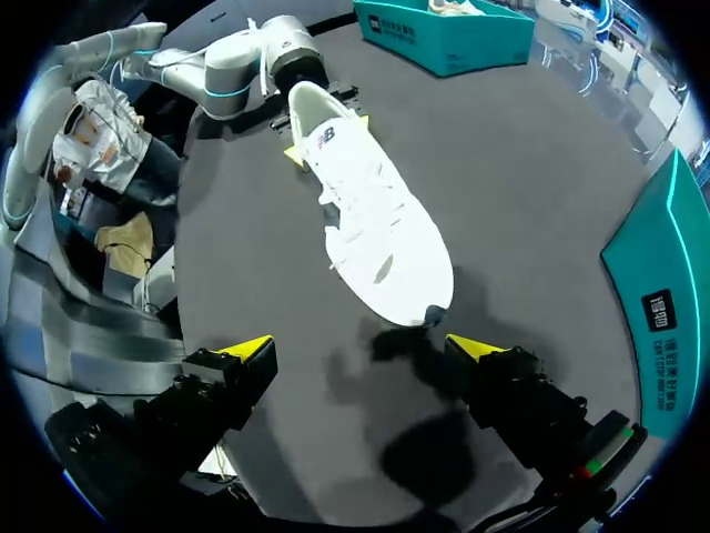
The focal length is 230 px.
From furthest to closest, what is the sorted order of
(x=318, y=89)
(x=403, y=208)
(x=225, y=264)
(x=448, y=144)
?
(x=225, y=264) > (x=448, y=144) > (x=318, y=89) > (x=403, y=208)

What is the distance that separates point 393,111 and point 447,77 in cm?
16.3

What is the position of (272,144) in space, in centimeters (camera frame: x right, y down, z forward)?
(-16.0, -20.1, 37.3)

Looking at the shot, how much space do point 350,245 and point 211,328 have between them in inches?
10.14

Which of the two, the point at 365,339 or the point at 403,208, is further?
the point at 365,339

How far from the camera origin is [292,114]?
22.9 centimetres

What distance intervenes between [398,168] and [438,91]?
7.95 inches

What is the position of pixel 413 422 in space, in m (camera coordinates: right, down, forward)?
(0.055, 0.174, 0.195)

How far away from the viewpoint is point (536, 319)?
0.20 m

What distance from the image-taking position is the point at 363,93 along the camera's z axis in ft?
1.20

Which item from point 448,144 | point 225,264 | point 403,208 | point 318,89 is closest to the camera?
point 403,208

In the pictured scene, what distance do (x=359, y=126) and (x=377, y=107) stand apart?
0.18 meters

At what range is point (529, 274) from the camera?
0.21 m

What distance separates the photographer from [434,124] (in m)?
0.30

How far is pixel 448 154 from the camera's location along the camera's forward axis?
0.924 feet

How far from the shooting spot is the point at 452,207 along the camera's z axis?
258 mm

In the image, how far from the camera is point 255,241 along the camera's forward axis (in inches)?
12.25

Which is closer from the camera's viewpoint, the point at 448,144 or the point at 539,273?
the point at 539,273

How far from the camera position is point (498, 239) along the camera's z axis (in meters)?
0.23

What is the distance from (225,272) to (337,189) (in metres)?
0.23

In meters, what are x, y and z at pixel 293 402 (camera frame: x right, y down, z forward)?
(-0.079, 0.173, 0.230)

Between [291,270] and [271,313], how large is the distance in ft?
0.20

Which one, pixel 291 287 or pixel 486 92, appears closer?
pixel 291 287
